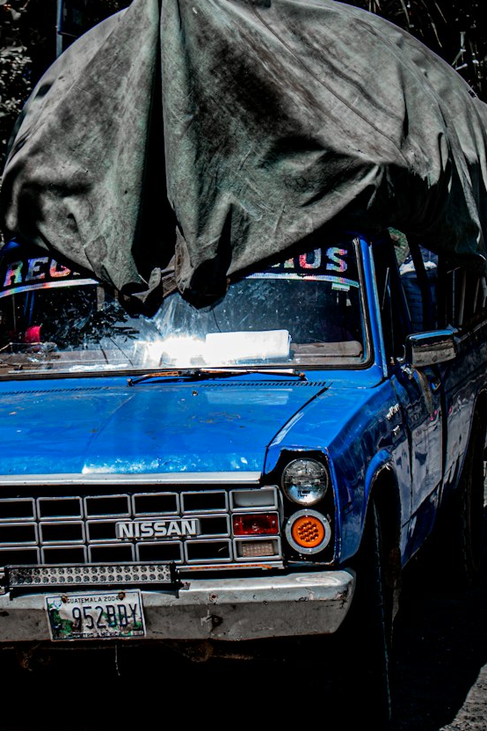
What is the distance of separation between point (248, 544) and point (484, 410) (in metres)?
3.70

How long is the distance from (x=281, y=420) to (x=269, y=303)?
1.03 metres

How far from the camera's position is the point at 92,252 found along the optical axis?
19.2ft

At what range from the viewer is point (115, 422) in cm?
527

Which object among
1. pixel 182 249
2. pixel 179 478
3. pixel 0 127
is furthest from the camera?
pixel 0 127

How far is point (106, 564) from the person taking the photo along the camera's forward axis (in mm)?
4991

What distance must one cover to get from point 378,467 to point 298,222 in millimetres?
1120

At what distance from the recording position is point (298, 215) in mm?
5874

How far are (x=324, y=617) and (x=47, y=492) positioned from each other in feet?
3.37

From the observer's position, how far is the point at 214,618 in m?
4.89

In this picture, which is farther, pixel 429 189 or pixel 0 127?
pixel 0 127

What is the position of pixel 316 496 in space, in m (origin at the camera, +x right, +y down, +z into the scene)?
(0.24, 0.43, 4.87)

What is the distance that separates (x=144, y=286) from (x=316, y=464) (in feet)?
4.16

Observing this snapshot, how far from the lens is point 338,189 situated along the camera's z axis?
5886 millimetres

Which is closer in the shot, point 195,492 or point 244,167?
point 195,492

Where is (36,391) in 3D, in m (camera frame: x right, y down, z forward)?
(-0.84, 0.10, 5.95)

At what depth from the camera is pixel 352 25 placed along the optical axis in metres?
6.64

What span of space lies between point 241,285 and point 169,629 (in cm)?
172

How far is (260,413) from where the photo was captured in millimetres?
5285

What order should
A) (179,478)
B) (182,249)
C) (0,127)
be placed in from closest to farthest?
(179,478) < (182,249) < (0,127)

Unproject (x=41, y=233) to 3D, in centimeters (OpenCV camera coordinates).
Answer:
(-84, -55, 612)

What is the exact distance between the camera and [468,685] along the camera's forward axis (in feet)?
19.5

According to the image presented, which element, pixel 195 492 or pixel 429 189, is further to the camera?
pixel 429 189
